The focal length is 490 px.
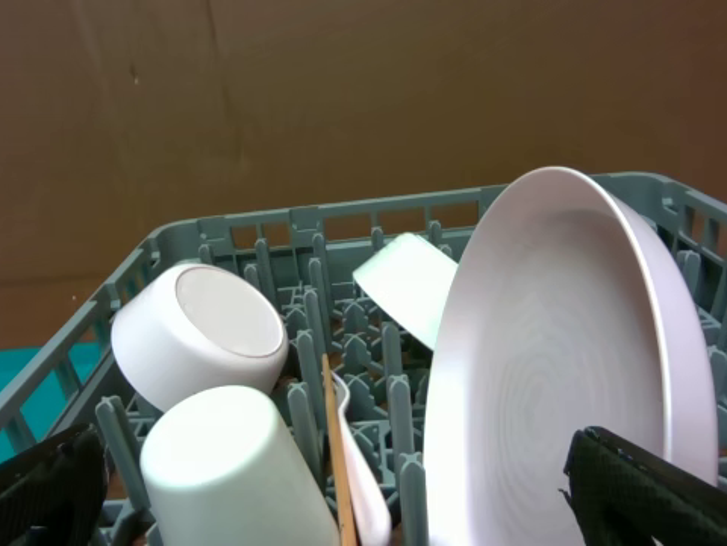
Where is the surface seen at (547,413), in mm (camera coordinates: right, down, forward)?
(80, 61, 220)

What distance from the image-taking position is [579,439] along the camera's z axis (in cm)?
9.4

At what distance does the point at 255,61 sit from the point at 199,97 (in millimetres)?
78

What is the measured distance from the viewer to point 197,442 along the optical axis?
18.3 centimetres

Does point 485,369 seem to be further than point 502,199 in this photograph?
Yes

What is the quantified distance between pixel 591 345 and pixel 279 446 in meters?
0.128

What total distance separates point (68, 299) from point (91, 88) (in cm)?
25.7

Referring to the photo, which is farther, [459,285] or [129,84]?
[129,84]

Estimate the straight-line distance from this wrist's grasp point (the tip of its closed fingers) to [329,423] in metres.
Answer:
0.201

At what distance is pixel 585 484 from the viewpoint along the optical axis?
0.301 ft

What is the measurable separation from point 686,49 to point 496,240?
470 mm

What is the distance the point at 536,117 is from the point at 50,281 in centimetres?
66.0

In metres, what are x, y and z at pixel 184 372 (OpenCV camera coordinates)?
(-0.104, 0.057, 0.279)

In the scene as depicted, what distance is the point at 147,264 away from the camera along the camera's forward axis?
0.438 meters

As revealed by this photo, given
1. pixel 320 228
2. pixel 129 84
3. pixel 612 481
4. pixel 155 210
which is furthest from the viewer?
pixel 155 210

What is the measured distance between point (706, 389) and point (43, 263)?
2.430 ft

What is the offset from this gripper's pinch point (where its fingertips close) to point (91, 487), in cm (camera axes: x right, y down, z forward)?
(-4.5, 0.5, -0.7)

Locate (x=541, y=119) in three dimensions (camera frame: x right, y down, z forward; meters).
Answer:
(0.204, -0.177, 0.574)

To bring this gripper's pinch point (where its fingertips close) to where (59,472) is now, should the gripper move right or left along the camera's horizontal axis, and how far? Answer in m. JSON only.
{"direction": "left", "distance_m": 0.044}

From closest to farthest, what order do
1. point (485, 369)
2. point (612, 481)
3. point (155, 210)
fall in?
point (612, 481) < point (485, 369) < point (155, 210)

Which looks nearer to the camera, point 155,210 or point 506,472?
point 506,472

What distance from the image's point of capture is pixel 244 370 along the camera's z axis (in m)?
0.292

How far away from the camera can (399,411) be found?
0.857 ft

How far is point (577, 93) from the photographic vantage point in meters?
0.563

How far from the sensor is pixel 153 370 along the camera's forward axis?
0.279 m

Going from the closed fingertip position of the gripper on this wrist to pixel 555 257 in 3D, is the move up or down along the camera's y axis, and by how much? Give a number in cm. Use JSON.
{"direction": "up", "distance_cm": 4.1}

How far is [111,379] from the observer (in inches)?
13.77
